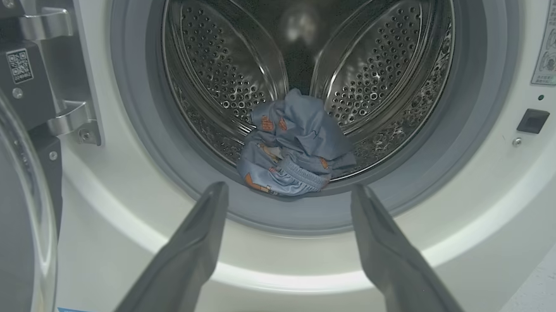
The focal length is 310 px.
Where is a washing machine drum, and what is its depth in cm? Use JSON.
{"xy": [348, 19], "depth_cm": 57.1}
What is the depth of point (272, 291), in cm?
39.0
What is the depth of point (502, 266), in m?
0.365
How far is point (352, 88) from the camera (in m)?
0.634
